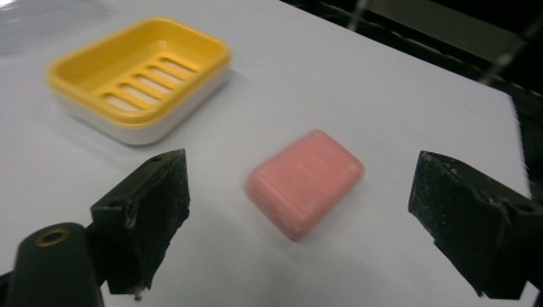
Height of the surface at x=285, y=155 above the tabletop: 1 inch
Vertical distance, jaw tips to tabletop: 4 inches
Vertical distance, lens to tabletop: 7 inches
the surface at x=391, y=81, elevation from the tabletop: 0 inches
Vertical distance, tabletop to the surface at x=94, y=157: 0 inches
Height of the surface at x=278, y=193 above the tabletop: 1 inch
